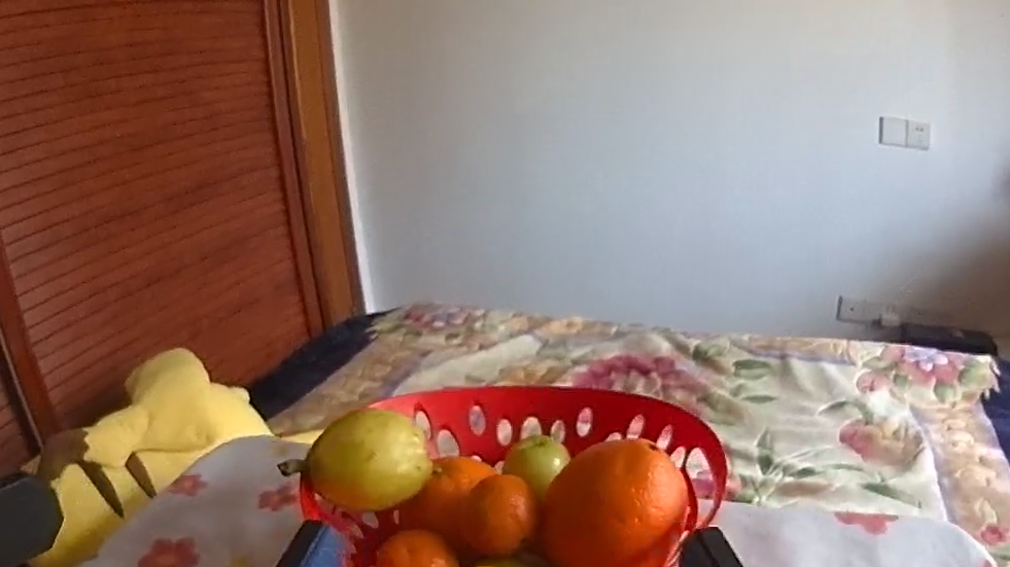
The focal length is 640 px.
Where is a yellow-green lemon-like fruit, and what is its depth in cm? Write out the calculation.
Position in the image: (371, 472)
Edge pixels: (317, 497), (424, 428)
Size in pixels = sqrt((424 - 317)^2 + (497 - 428)^2) = 127 px
Real size ≈ 7.3 cm
Depth = focal length * real size / size in pixels = 640 * 7.3 / 127 = 36.8 cm
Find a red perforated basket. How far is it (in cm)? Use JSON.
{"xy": [630, 419], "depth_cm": 43.8}
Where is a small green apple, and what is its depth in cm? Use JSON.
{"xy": [537, 461], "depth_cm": 41.8}
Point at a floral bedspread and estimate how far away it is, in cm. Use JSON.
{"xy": [786, 386], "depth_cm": 113.8}
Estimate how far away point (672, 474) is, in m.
0.322
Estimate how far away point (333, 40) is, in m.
2.098
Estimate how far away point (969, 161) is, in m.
1.533
